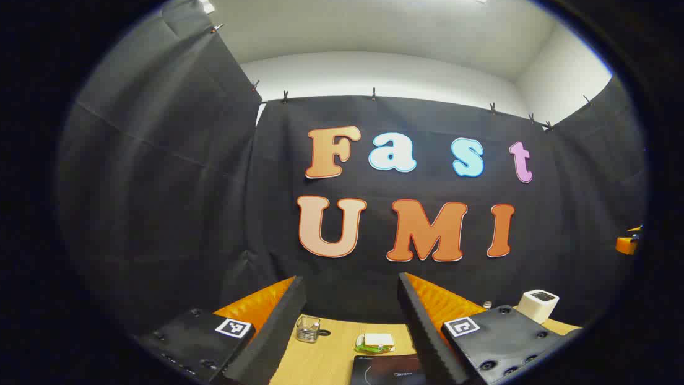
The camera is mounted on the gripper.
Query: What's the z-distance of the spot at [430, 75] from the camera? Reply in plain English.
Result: In this image, the depth of the spot at [430, 75] is roughly 1719 mm.
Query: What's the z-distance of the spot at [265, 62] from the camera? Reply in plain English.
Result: In this image, the depth of the spot at [265, 62] is roughly 2171 mm.
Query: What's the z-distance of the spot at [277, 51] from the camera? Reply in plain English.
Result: In this image, the depth of the spot at [277, 51] is roughly 2108 mm.
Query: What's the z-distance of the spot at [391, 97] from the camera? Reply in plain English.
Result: In this image, the depth of the spot at [391, 97] is roughly 988 mm.
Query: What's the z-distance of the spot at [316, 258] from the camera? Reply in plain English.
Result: In this image, the depth of the spot at [316, 258] is roughly 814 mm.
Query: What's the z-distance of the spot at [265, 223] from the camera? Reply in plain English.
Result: In this image, the depth of the spot at [265, 223] is roughly 894 mm.
